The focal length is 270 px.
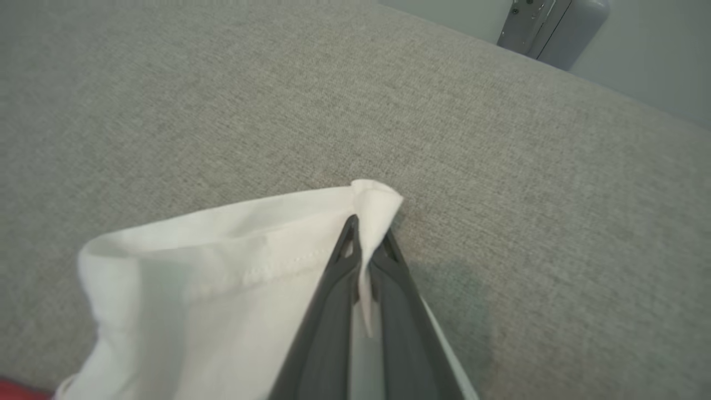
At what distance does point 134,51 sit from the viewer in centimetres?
14.7

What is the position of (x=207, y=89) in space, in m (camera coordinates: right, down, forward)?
(-0.073, -0.054, 0.134)

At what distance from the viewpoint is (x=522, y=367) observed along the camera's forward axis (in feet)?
0.288

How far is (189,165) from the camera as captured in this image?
11.8 centimetres

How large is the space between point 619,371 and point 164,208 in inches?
6.99

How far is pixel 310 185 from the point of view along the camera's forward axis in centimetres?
11.2

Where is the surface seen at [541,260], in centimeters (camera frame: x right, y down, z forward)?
(7.0, 2.3, 10.0)

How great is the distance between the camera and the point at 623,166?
11.7cm

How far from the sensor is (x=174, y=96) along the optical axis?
0.133 m

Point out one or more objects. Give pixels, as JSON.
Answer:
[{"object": "white sleeve", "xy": [222, 250]}]

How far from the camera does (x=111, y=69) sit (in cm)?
14.2

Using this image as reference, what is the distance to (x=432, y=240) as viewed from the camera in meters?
0.104

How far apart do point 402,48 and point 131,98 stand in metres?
0.143

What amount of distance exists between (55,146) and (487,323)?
0.205 metres

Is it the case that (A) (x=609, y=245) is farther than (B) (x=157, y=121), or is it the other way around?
(B) (x=157, y=121)

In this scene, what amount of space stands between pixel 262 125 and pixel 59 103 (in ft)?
0.376
